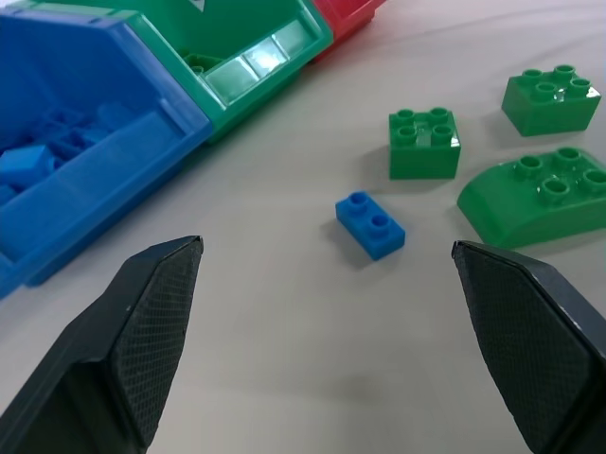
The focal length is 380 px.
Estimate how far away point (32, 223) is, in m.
0.146
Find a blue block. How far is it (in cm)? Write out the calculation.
Location: (369, 226)
Endpoints: (347, 197), (394, 251)
Size in the image = √((394 − 347)² + (251 − 197)²) = 72 px
True size ≈ 3.0 cm
Distance from the camera = focal length × true size ÷ size in the image = 380 × 3.0 ÷ 72 = 15.8 cm
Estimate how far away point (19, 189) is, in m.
0.156
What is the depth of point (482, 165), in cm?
18.3
